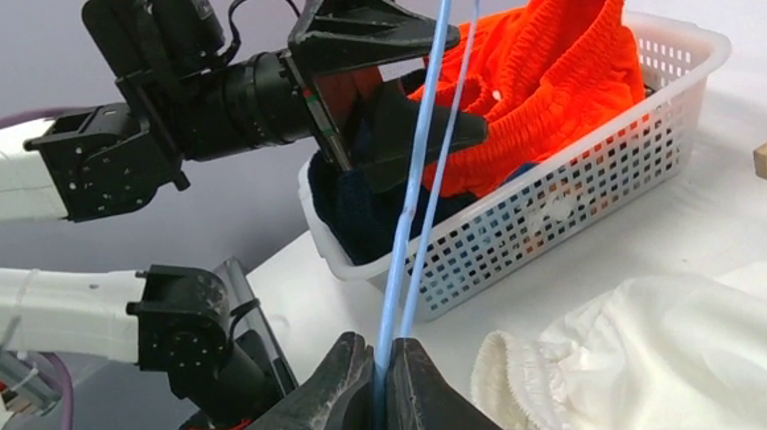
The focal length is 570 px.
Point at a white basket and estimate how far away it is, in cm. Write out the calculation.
Position in the image: (586, 177)
Endpoints: (468, 298), (707, 32)
Size in pixels = √((707 − 468)² + (298 − 32)²) = 358 px
Actual size ≈ 27.9 cm
Distance from the camera = focal length × actual size ÷ size in pixels = 570 × 27.9 ÷ 358 = 44.4 cm
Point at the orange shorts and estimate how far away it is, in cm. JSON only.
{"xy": [553, 58], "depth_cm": 45.0}
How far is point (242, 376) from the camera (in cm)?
49.4
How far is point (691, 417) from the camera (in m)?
0.335
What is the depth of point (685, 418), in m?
0.336
